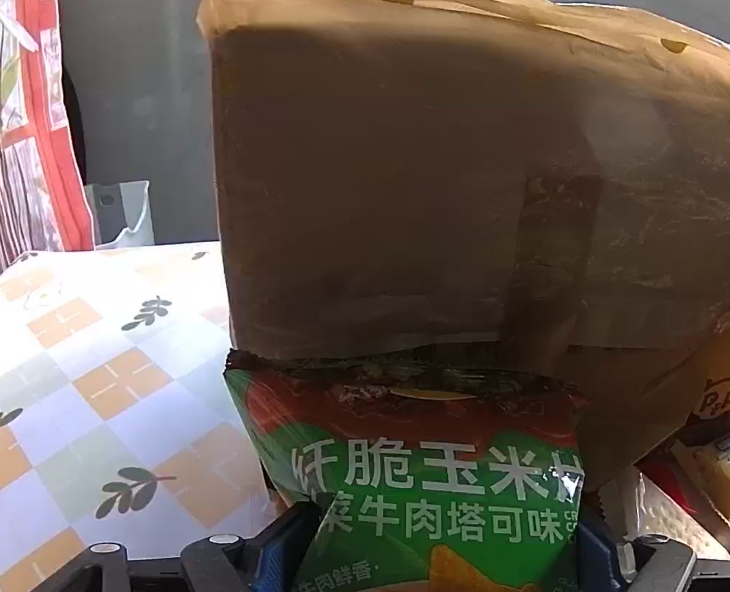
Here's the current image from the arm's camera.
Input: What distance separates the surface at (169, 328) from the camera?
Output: approx. 38.4 centimetres
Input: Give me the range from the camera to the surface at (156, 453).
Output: approx. 28.2 centimetres
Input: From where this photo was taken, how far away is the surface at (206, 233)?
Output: approx. 154.1 centimetres
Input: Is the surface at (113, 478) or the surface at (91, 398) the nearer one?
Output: the surface at (113, 478)
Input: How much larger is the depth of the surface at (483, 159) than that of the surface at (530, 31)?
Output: approx. 2.2 centimetres
